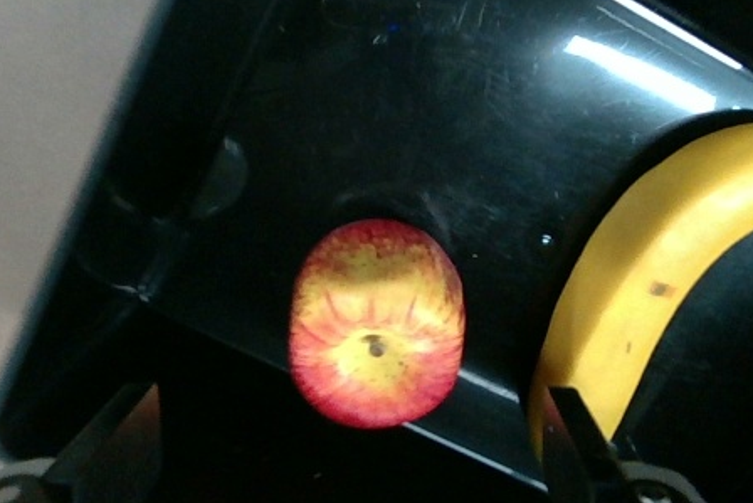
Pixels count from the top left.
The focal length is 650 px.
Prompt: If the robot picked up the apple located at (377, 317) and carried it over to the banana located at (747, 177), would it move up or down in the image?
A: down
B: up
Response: B

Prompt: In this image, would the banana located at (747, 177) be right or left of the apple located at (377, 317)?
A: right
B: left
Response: A

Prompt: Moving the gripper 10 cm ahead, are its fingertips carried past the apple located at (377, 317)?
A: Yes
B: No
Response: A

